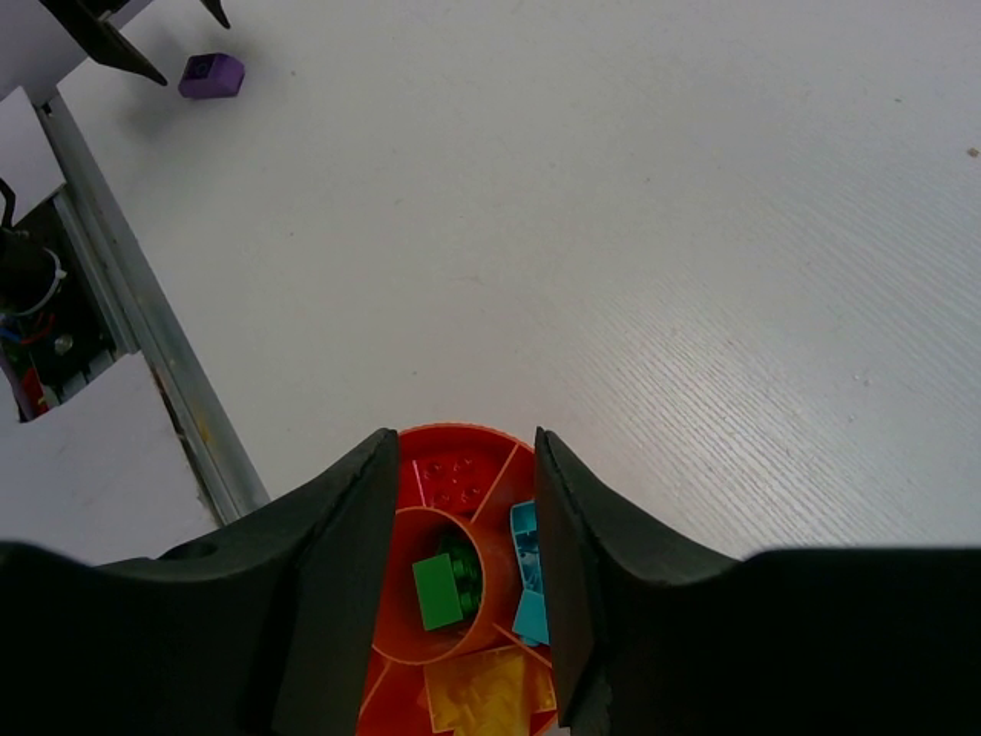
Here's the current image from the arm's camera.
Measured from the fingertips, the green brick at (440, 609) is 15.3 centimeters away.
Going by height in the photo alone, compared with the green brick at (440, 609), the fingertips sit higher.
